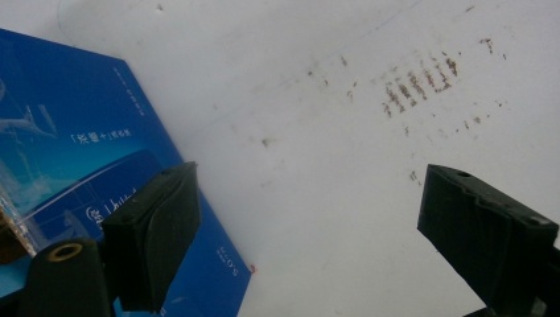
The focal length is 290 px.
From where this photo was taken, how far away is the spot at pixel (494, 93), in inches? 10.0
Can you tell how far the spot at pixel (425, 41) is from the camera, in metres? 0.250
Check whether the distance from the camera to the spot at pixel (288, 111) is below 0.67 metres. yes
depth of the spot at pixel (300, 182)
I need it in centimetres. 28.1
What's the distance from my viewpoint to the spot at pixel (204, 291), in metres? 0.214
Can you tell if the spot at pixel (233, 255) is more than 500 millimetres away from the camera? no
